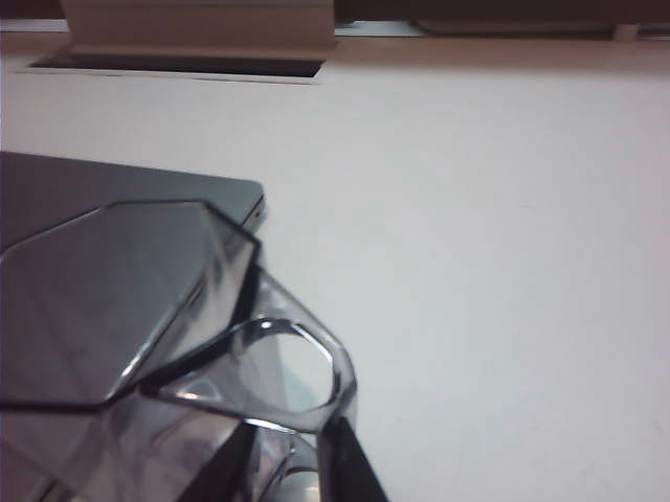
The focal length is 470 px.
The depth of the surface at (625, 200) is 0.309 m.
The direct distance between the surface at (493, 276) and the surface at (578, 84) works out to 0.289 m.
The surface at (395, 78) sits 0.492 m from the camera.
The distance from the camera to the surface at (493, 276) is 0.264 m.
Going straight from the surface at (638, 180) to the surface at (587, 163) covers 0.035 m.
